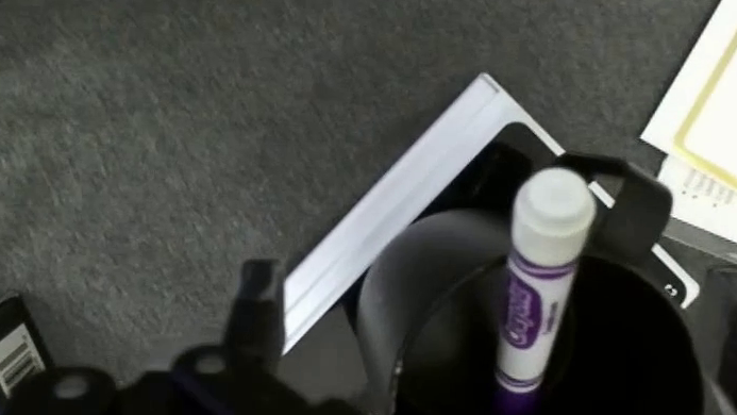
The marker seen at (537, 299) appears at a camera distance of 184 millimeters.
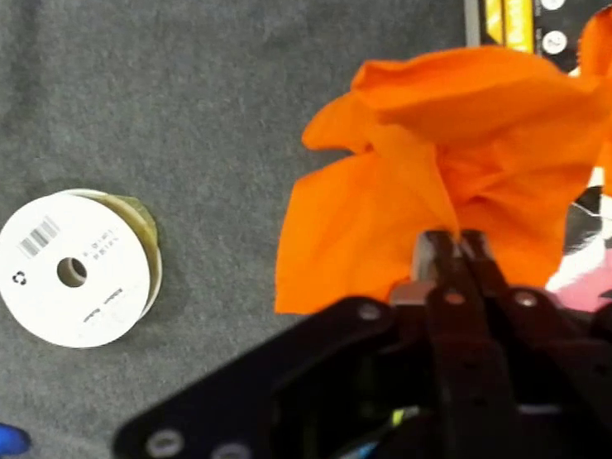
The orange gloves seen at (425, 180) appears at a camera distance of 166 millimeters.
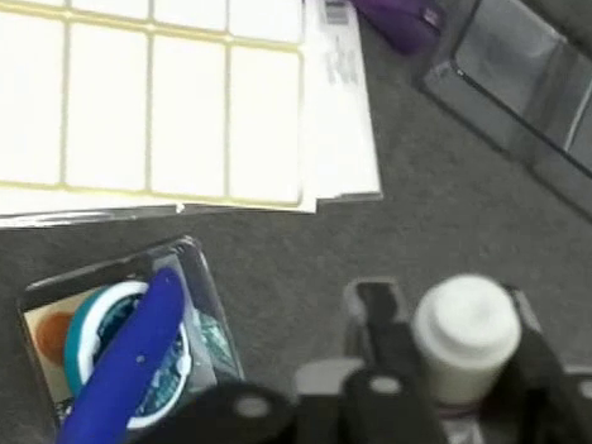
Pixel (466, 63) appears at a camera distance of 669 millimeters.
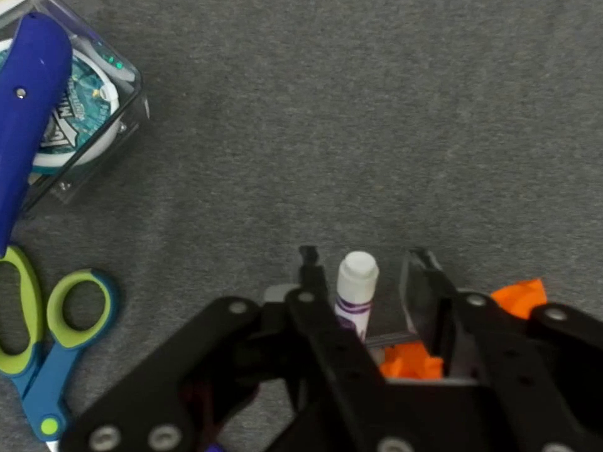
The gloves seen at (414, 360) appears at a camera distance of 244 millimeters.
